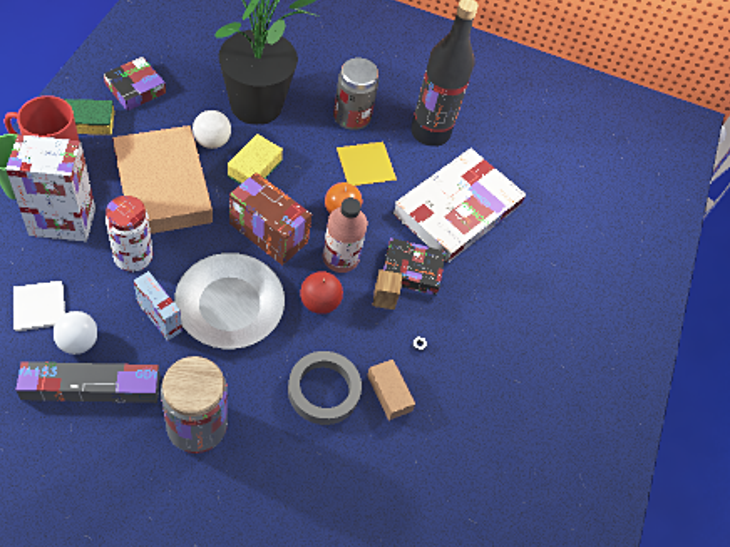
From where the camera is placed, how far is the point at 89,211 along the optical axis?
1378 mm

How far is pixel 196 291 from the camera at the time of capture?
4.442 ft

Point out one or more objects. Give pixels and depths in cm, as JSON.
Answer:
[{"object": "ball", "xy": [211, 129], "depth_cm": 146.3}, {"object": "sponge", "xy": [255, 159], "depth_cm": 146.9}, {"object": "box", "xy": [134, 82], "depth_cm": 153.4}]

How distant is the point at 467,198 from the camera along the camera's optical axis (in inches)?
58.66

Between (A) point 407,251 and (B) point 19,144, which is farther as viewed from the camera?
(A) point 407,251

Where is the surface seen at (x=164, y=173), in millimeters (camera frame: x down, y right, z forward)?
(-168, -335, 1426)

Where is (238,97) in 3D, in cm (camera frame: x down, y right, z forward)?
(-30.7, -22.1, 148.9)

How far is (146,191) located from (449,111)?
1.765ft

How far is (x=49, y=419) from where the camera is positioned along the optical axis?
122.4 cm

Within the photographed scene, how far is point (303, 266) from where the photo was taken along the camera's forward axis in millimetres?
1413

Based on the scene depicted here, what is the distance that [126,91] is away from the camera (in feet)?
4.99

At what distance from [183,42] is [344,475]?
35.28 inches

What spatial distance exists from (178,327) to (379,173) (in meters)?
0.46

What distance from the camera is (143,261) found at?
1.35 meters

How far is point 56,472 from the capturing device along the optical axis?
1.19 metres

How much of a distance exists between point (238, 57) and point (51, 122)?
0.34m

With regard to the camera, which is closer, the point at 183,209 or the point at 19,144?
the point at 19,144
